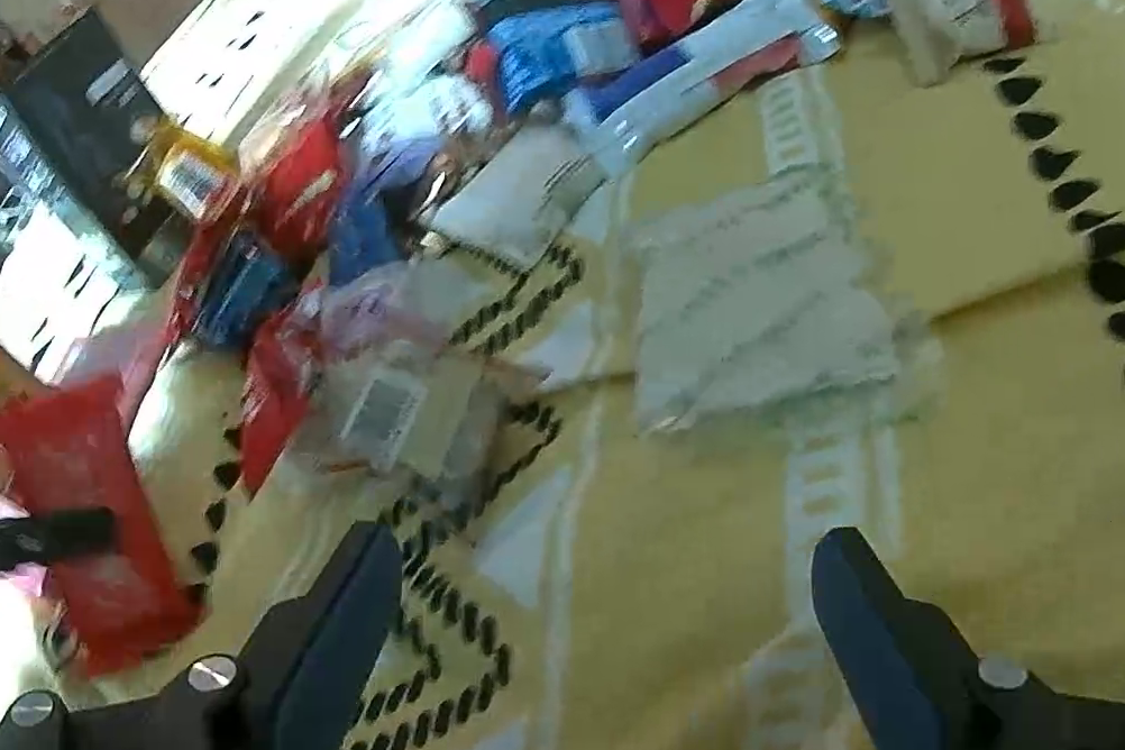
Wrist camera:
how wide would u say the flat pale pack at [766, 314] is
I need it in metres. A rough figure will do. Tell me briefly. The flat pale pack at [766, 314] measures 0.06 m across.
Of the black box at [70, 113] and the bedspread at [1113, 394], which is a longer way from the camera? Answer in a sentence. Looking at the black box at [70, 113] and the bedspread at [1113, 394], the one further back is the black box.
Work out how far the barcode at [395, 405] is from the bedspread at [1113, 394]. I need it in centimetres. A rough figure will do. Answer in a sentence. The estimated distance from the bedspread at [1113, 394] to the barcode at [395, 405] is 19 cm.
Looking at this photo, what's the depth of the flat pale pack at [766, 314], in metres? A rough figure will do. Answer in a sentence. From where the picture was taken, the flat pale pack at [766, 314] is about 0.18 m away.
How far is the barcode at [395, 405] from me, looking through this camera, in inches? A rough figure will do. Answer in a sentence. The barcode at [395, 405] lies at roughly 8 in from the camera.
